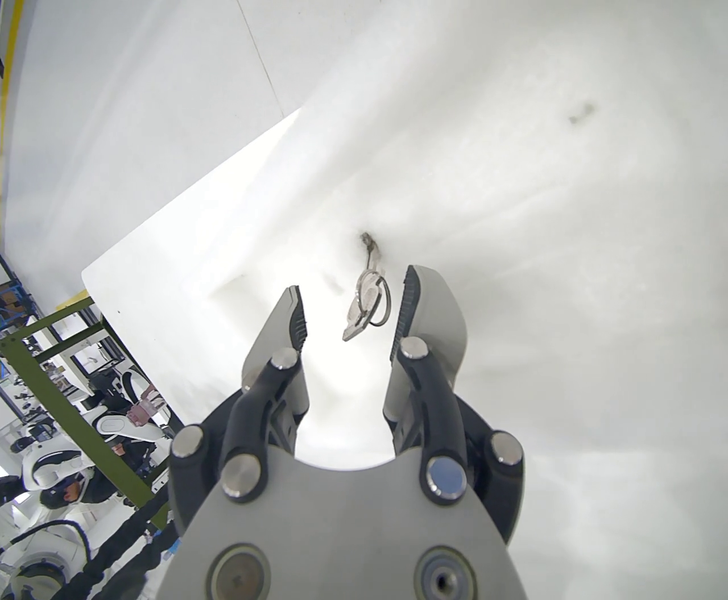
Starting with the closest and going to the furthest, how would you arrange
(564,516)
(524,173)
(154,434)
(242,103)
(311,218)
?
(524,173), (311,218), (564,516), (242,103), (154,434)

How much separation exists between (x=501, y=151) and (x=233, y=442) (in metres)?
0.121

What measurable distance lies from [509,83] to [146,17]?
54.59 inches

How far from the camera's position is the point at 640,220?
3.32 inches

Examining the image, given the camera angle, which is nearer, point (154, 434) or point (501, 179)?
point (501, 179)

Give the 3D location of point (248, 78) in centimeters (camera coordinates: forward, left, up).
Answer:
(74.8, 30.3, 60.5)

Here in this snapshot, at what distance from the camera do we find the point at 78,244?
2049mm

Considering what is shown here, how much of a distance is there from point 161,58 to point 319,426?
4.225ft

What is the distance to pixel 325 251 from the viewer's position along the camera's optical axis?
0.501ft

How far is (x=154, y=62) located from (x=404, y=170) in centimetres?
132.1

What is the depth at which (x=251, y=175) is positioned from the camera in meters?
0.163

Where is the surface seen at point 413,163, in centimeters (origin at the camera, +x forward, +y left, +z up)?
(10.8, -2.4, 5.1)

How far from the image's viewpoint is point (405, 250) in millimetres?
130

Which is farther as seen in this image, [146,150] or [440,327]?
[146,150]

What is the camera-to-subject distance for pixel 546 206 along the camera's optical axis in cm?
9.5

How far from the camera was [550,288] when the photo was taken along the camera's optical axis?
0.108 meters

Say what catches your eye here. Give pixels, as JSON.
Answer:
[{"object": "wire ring", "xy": [383, 301]}]

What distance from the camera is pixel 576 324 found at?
0.360ft
